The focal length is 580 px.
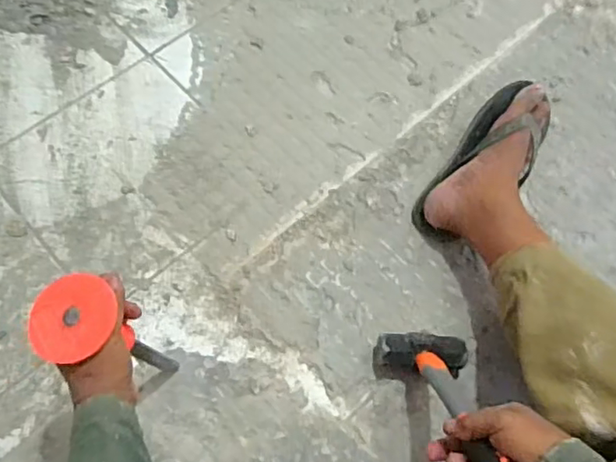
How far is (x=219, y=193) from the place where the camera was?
2.629 ft

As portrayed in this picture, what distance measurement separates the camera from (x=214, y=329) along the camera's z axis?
72.3 cm

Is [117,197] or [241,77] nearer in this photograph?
[117,197]

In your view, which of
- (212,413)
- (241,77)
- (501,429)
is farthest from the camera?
(241,77)

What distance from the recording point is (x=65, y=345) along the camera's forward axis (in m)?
0.47

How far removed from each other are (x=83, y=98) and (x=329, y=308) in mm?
486

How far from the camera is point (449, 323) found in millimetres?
757

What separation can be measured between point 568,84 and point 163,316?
71.8cm

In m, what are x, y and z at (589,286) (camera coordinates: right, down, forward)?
(0.285, 0.057, 0.600)

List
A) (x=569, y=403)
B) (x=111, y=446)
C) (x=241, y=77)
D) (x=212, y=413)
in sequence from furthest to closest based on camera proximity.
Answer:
(x=241, y=77), (x=212, y=413), (x=569, y=403), (x=111, y=446)

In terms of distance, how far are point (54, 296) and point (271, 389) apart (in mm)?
305

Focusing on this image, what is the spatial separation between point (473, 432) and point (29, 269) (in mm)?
566

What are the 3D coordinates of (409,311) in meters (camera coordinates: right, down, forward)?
(0.130, 0.106, 0.760)

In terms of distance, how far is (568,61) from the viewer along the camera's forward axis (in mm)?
958

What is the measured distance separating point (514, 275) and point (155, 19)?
67.5 centimetres

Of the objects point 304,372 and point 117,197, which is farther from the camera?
point 117,197

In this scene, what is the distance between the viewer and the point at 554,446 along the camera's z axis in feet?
1.56

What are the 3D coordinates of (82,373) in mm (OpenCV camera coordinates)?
(-194, 122, 480)

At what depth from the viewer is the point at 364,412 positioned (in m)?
0.70

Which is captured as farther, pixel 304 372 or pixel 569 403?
pixel 304 372

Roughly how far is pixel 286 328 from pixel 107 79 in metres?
0.48

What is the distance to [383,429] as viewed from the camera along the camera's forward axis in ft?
2.28

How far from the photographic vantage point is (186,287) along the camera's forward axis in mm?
743
